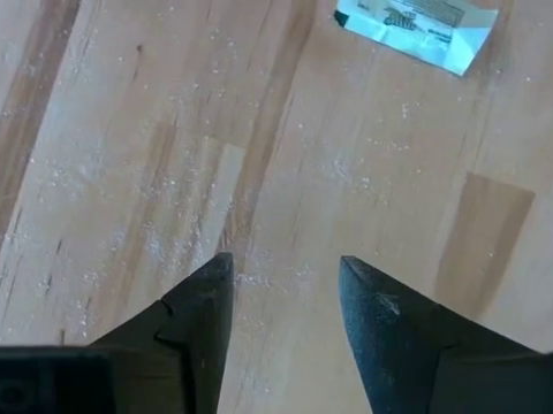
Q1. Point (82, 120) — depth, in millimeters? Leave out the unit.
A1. 154

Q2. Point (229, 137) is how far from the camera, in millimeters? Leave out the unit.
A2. 158

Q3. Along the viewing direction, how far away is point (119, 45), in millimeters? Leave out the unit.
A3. 156

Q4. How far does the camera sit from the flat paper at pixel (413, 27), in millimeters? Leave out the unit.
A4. 156

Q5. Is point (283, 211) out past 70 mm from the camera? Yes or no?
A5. yes

